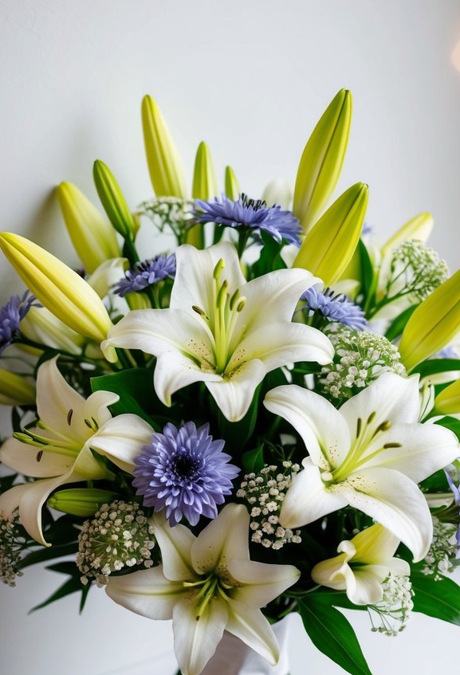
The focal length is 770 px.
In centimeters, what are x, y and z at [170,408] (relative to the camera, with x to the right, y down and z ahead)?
(-5, 6, 68)

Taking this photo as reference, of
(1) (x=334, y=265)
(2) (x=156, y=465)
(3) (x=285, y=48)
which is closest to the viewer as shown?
(2) (x=156, y=465)

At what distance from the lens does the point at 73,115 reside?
0.83 m

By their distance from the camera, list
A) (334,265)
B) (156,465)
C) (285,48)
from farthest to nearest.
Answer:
(285,48), (334,265), (156,465)

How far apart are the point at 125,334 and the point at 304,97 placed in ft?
1.67

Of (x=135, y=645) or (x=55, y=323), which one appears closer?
(x=55, y=323)

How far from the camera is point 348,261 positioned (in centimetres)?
69

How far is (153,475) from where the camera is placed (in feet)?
1.82

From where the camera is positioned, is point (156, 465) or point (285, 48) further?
point (285, 48)

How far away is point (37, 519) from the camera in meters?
0.58

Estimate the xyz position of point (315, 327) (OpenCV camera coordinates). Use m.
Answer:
(0.07, -0.01, 0.67)

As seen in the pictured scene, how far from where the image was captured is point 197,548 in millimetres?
601

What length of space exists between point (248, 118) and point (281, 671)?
0.62m

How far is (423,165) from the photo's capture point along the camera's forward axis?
43.3 inches

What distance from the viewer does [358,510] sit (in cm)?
64

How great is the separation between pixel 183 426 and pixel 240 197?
26 cm

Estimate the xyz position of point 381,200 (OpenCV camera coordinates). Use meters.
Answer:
(0.21, -0.19, 1.07)

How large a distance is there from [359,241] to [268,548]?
1.03 ft

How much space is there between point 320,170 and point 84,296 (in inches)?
9.9

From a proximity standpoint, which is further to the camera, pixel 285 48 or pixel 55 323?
pixel 285 48

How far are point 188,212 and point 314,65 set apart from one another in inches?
13.1

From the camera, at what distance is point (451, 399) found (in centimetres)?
69

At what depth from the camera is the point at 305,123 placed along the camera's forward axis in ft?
3.21
